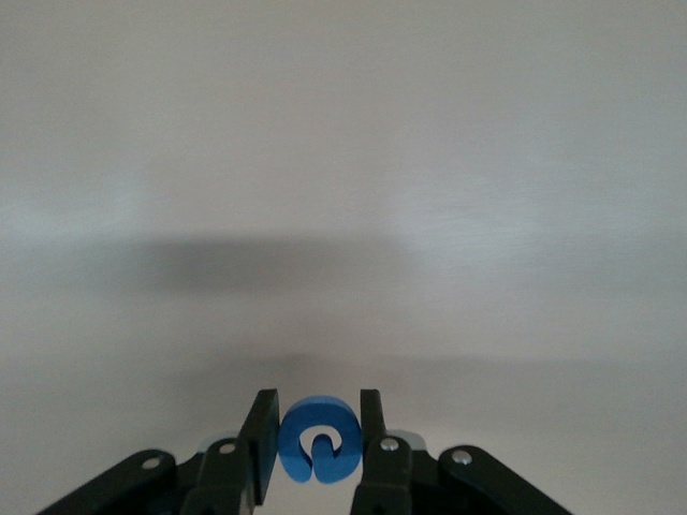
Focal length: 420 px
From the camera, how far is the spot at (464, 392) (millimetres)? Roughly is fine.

219 millimetres.

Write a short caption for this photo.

Robot gripper holding a curled blue shape

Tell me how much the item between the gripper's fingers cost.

Can't tell from the photo

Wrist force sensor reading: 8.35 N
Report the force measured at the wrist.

8.35 N

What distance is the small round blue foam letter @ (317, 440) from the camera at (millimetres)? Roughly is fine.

146 millimetres.

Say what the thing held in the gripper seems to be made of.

It looks like it's made of foam.

